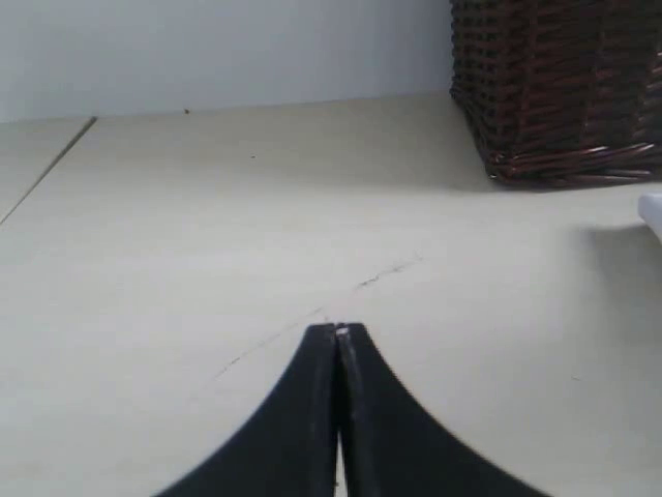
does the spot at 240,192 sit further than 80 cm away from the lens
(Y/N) N.
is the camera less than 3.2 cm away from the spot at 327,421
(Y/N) N.
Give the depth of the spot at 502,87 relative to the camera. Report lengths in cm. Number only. 41.8
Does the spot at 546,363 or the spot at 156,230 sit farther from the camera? spot at 156,230
